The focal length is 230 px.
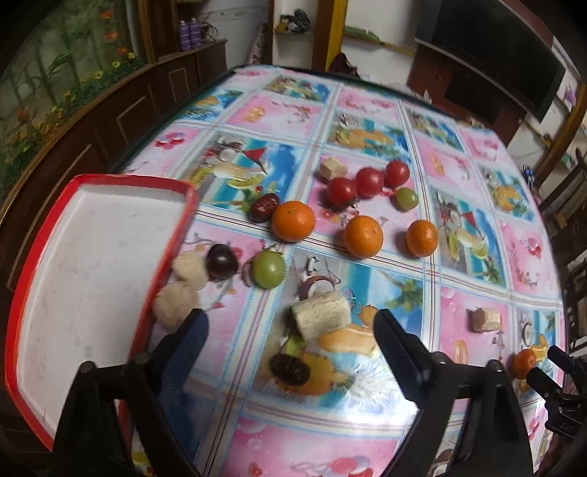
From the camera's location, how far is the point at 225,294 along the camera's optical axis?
0.166 m

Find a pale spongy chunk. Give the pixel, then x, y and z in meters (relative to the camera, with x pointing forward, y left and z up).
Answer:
(321, 317), at (0.138, -0.019, -0.044)

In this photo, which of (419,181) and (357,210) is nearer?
(357,210)

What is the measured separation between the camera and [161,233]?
18.3cm

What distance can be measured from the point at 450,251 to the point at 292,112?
0.297 m

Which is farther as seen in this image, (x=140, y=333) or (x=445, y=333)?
(x=445, y=333)

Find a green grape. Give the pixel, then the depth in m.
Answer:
[270,270], 0.158 m

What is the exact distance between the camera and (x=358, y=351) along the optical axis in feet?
0.490

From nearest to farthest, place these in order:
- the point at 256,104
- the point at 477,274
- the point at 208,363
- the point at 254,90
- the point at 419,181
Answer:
the point at 208,363 < the point at 477,274 < the point at 419,181 < the point at 256,104 < the point at 254,90

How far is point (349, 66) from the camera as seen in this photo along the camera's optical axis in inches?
40.04

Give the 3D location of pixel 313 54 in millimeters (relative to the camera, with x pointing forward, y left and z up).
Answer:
(964, -128, 1144)

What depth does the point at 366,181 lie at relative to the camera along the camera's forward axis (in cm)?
20.8

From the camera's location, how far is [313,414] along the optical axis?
0.125 m

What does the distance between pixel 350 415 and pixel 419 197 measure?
23.6cm

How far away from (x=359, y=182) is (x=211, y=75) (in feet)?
4.791

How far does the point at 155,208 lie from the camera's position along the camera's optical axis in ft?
0.644

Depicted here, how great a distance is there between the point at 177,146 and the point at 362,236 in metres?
0.251

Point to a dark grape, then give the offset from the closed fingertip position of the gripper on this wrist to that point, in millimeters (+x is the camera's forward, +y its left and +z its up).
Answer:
(221, 261), offset (26, 50, 25)

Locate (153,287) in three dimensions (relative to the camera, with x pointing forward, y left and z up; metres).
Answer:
(0.132, 0.094, -0.027)

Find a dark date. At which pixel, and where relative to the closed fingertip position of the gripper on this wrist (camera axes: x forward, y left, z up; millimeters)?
(290, 369), offset (-1, 0, -43)

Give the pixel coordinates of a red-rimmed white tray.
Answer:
(92,257)

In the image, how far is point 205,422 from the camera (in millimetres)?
115
